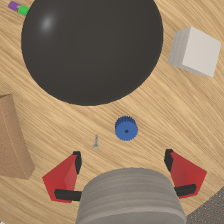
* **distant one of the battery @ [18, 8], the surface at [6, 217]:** The surface at [6, 217]
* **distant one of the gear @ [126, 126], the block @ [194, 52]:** The gear
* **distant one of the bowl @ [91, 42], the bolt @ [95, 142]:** The bolt
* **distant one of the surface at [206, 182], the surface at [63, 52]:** The surface at [206, 182]
